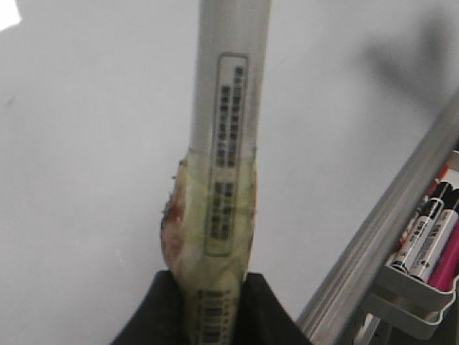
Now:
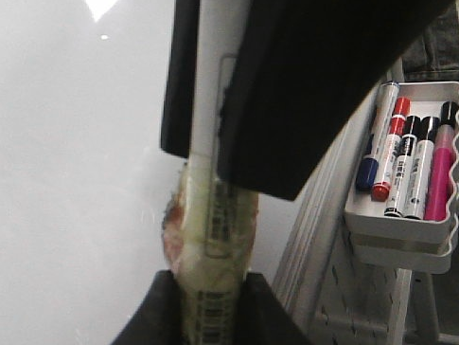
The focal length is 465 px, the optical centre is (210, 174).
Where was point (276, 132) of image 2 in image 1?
moved
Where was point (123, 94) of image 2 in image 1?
hidden
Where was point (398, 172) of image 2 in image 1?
[417, 231]
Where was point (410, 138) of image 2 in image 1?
[437, 203]
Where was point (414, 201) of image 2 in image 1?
[423, 263]
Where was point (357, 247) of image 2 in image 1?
hidden
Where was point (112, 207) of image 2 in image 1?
hidden
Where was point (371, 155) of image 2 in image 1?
hidden
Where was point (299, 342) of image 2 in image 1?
on the gripper
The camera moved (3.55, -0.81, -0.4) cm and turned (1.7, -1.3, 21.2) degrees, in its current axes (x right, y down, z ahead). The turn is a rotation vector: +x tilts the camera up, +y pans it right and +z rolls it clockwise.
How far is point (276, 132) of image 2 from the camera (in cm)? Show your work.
Same point in image 1: it moved, so can't triangulate
Depth by eye ≈ 9.4 cm
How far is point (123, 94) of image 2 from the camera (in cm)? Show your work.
Same point in image 1: hidden, so can't triangulate
Depth by eye ≈ 22.6 cm
